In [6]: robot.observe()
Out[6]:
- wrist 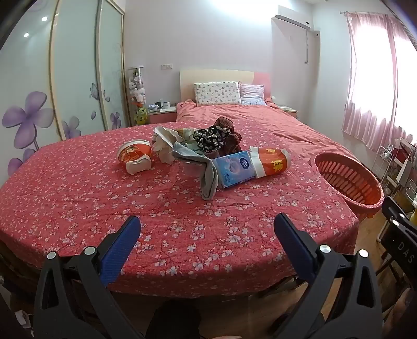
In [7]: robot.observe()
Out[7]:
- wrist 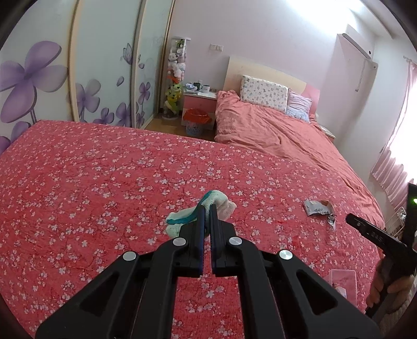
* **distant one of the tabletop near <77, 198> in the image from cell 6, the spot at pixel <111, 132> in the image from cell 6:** spot at pixel <111, 132> in the image from cell 6
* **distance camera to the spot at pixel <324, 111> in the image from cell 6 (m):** 2.36
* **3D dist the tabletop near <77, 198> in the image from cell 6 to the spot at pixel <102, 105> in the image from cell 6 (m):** 1.76
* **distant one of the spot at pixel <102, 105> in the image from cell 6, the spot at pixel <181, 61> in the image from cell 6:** spot at pixel <181, 61> in the image from cell 6
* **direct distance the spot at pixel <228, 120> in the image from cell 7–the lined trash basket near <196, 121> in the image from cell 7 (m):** 0.65
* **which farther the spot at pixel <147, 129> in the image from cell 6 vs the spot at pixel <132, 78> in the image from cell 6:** spot at pixel <132, 78> in the image from cell 6
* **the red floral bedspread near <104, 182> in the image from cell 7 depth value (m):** 0.24
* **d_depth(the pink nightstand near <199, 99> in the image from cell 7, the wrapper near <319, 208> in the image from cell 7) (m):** 1.58
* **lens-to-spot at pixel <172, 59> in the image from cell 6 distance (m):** 2.03
